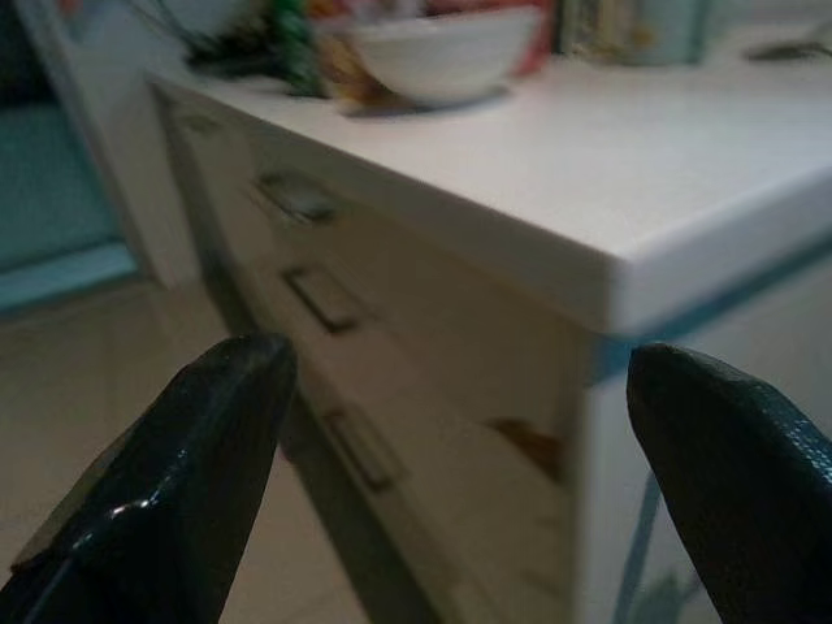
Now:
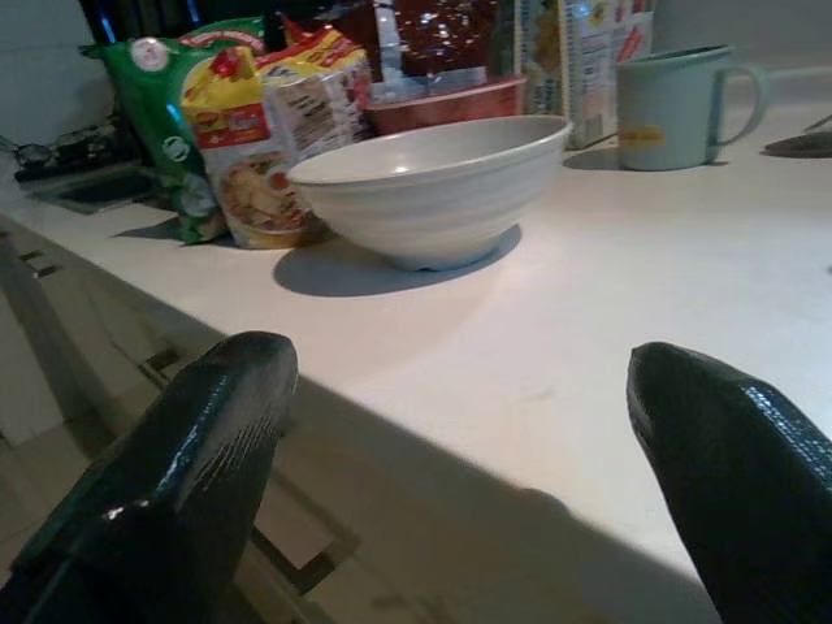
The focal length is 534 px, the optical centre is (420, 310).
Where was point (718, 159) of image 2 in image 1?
[701, 60]
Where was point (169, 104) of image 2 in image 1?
out of view
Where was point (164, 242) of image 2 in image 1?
[280, 97]
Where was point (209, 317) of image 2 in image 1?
[291, 125]
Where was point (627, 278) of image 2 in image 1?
[542, 113]
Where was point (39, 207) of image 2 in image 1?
[202, 80]
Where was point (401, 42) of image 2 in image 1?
out of view
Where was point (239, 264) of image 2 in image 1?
[321, 106]
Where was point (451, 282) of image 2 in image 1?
[439, 114]
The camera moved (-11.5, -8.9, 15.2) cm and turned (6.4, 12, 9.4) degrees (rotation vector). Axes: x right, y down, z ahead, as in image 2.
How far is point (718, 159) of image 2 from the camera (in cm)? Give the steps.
Same point in image 1: (701, 60)
Lens distortion: small
Corrected for the turn = (701, 60) rotated by (-6.4, -12, -9.4) degrees = (528, 116)
Parallax in x = 528 - 718 = -190 px
Pixels from centre = 528 - 420 = 108 px
Depth = (focal length · move right - pixels from centre · move ahead) / parallax = (534 · (-11.5) - 108 · 15.2) / (-190) = (-6141 - 1641.6) / (-190) = -7782.6 / (-190) = 41.0 cm
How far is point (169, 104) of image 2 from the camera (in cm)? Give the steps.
Same point in image 1: out of view, so can't triangulate
Estimated depth ≈ 40.9 cm
